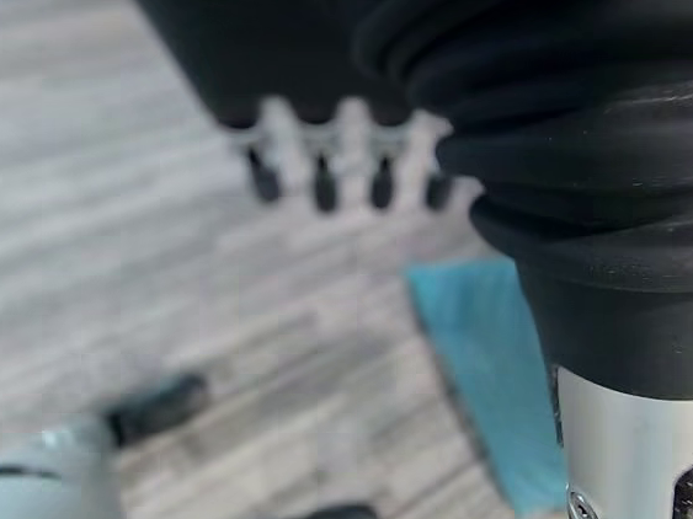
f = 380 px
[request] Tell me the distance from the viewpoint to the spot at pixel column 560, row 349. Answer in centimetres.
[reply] 9cm
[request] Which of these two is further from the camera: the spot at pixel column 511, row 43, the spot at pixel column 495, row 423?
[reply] The spot at pixel column 495, row 423
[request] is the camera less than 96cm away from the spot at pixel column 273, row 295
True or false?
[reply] True
